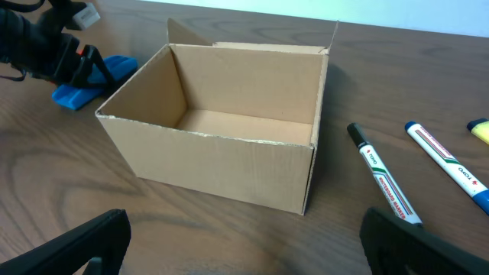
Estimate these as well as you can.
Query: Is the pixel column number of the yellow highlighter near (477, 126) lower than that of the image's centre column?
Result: no
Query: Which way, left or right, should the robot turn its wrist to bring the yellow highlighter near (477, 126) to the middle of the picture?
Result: right
